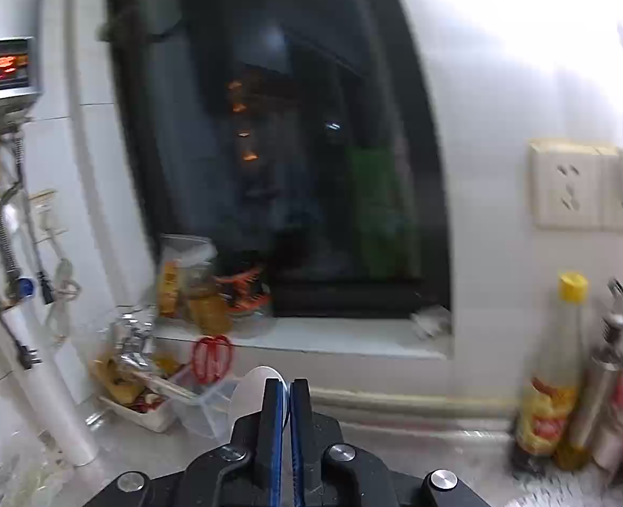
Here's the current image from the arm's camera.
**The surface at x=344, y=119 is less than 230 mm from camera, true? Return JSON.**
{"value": false}

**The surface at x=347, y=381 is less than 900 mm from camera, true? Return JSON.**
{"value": true}

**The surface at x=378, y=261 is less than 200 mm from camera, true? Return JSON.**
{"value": false}

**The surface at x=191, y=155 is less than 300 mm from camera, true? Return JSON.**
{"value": false}

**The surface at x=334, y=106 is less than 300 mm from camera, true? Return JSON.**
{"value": false}

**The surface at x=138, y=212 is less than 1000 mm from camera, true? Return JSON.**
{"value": true}

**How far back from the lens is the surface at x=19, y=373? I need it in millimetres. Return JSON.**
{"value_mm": 324}

